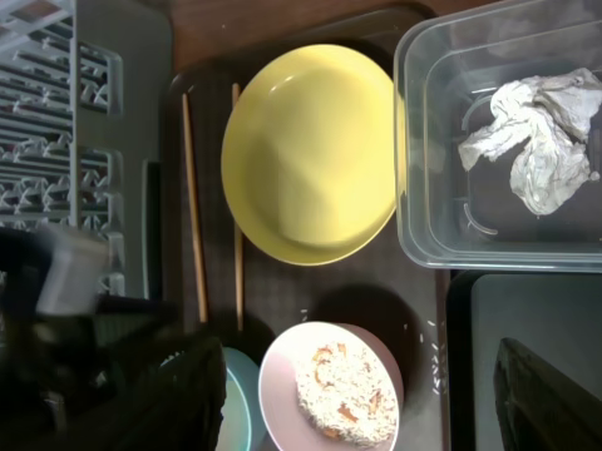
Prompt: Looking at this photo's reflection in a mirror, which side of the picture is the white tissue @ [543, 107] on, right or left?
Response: left

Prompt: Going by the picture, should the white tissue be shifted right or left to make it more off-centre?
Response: right

